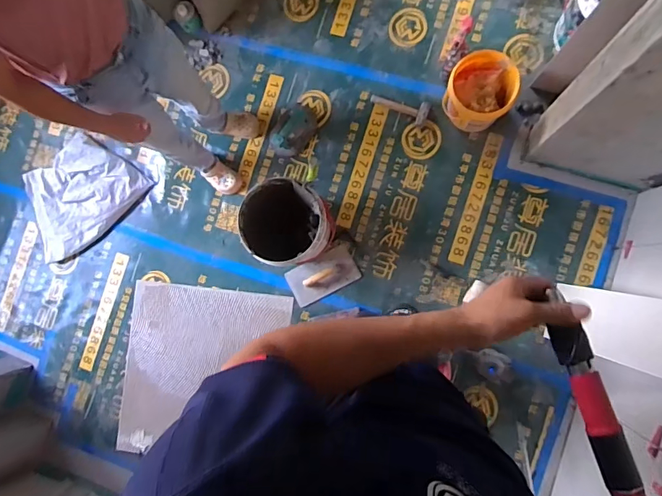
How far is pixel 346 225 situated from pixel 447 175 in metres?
0.461

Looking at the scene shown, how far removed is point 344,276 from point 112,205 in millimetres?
1061

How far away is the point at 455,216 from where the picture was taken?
1779 mm

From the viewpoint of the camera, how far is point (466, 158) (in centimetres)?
178.6

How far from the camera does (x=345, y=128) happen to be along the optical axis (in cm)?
185.7

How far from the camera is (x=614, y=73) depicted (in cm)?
105.1

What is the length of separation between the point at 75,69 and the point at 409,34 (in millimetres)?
1334

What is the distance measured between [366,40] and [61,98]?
126.4 cm

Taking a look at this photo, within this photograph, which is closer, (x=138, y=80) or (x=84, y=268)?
(x=138, y=80)

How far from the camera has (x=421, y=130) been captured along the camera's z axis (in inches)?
71.32

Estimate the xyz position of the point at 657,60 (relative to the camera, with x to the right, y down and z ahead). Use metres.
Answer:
(0.697, -0.399, 0.929)

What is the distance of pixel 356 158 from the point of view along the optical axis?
1.848m

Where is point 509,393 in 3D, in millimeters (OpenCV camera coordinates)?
(685, 559, 1670)

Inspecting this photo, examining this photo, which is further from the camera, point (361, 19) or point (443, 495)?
point (361, 19)

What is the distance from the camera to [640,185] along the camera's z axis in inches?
62.46

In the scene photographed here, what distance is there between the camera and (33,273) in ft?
6.330

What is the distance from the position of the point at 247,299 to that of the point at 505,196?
43.10 inches

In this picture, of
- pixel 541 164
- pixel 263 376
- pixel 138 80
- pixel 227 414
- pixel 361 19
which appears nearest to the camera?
pixel 227 414

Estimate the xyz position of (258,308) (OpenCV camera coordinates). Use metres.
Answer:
(-0.253, 0.212, 1.529)

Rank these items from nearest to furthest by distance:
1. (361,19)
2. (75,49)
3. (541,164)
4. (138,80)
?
(75,49), (138,80), (541,164), (361,19)

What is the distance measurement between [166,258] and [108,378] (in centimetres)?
56.6

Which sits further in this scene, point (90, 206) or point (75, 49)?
point (90, 206)

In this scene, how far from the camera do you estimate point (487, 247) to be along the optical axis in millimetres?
1766
